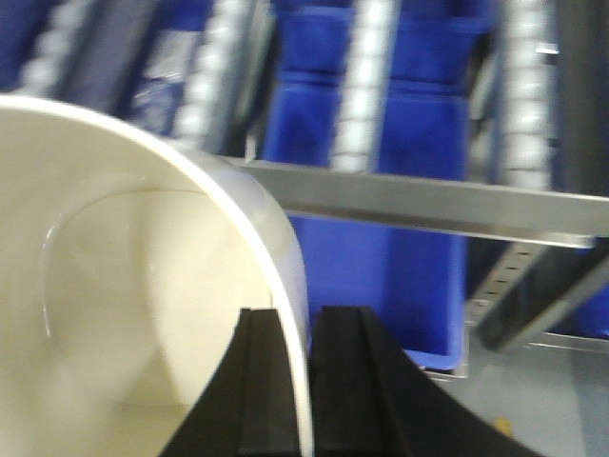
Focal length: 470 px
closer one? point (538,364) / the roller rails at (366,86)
roller rails at (366,86)
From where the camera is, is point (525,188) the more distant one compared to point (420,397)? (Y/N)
Y
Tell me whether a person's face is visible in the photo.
No, no face is visible.
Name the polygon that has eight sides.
An octagon.
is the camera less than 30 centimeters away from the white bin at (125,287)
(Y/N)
Y
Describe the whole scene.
A pale cream object with a curved rim fills the lower left, close to the camera, with dark gripper fingers at its edge. Behind it, out of focus, are metal rails with rows of light rollers and a metal crossbar. Blue surfaces that look like bins or crates show between and below the rails.
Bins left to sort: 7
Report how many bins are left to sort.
There are 7 bins left to sort.
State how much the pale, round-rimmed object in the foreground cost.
I can't tell what it cost from the photo.
